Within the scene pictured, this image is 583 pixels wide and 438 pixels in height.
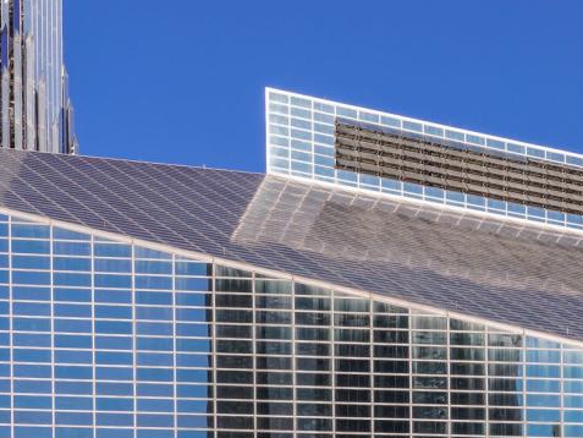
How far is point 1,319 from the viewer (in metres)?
79.2

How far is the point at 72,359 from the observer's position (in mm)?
79809

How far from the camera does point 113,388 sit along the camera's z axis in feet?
262

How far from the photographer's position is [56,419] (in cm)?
7911

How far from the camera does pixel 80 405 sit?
261 feet

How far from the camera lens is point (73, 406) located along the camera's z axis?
79440 millimetres

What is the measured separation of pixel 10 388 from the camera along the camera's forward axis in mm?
78804
